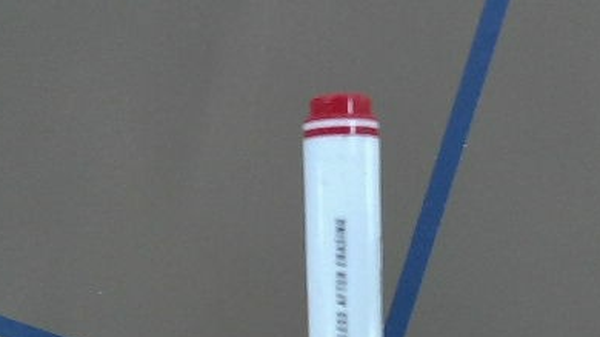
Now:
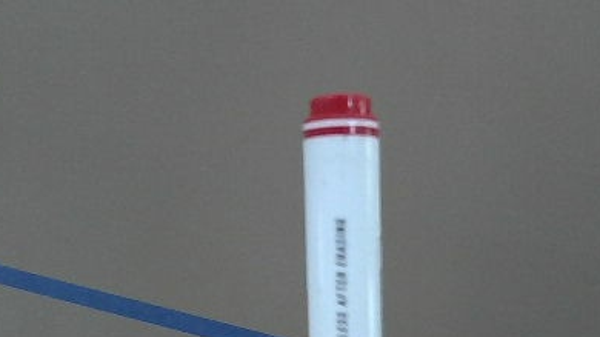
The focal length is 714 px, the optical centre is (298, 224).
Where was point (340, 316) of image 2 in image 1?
moved
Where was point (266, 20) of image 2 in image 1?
out of view
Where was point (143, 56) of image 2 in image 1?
out of view
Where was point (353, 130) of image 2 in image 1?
moved
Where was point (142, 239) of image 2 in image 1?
out of view
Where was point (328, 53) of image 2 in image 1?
[106, 18]
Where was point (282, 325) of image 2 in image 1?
[40, 302]
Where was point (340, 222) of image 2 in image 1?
moved
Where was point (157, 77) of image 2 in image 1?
out of view
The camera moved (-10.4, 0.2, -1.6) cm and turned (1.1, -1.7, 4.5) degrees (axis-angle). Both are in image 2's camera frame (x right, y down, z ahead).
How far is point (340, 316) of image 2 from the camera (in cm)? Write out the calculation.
Match in image 1: it moved, so can't triangulate
Depth by eye ≈ 12.8 cm
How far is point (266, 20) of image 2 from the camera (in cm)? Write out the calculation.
Match in image 1: out of view, so can't triangulate
Depth by eye ≈ 36.3 cm
